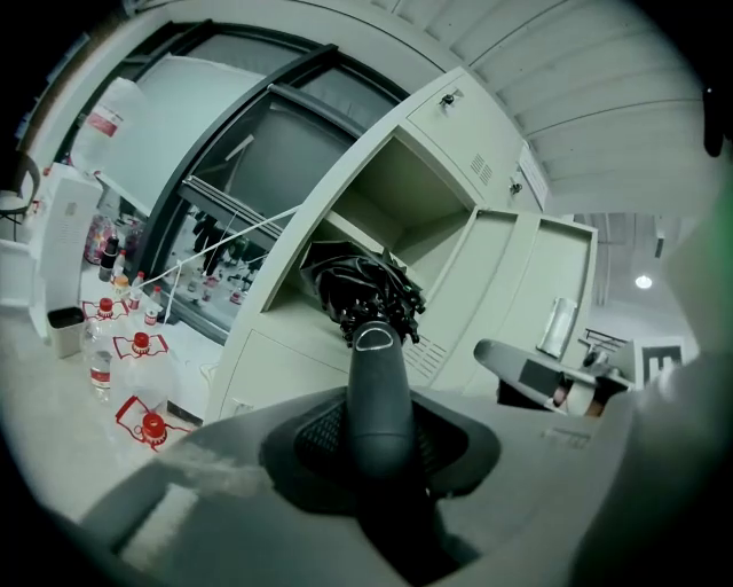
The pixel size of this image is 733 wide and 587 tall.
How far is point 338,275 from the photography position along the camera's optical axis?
124mm

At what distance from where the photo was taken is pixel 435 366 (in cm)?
26.9

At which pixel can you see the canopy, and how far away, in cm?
(361,292), 11.8 cm

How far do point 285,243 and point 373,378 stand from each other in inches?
8.46

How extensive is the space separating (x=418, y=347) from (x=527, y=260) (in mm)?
245

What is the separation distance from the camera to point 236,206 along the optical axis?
67.2 cm

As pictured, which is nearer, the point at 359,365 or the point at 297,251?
the point at 359,365

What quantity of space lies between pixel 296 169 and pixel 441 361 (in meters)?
1.21

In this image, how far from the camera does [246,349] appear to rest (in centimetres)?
22.1

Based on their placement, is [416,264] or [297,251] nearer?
[297,251]

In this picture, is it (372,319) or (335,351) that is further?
(335,351)

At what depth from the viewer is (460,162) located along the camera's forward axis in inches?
11.54

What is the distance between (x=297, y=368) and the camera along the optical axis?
248mm

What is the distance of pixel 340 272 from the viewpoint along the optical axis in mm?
126

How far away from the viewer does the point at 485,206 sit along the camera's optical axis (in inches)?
12.11

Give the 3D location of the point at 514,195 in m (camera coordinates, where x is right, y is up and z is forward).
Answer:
(0.410, 0.286, 0.363)

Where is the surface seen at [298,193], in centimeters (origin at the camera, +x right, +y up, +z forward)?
(-43.8, 62.9, 91.9)

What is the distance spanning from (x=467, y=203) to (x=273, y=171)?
1.12 meters
